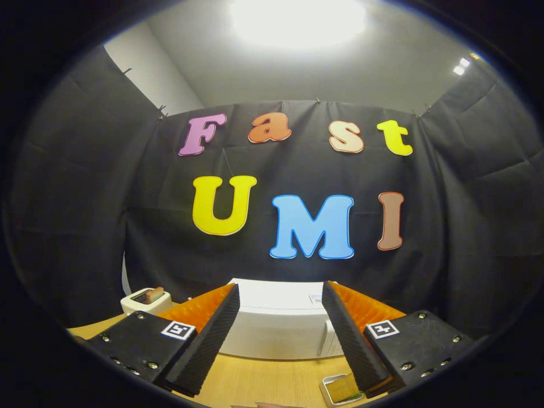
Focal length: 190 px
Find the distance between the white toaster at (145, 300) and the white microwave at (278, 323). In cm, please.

45.5

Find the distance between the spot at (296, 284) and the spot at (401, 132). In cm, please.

108.9

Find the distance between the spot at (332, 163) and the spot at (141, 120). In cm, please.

123.3

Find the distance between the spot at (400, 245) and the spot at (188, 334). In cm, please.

87.5

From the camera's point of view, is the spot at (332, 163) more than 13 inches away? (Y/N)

Y.

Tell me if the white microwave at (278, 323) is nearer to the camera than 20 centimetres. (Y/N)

N.

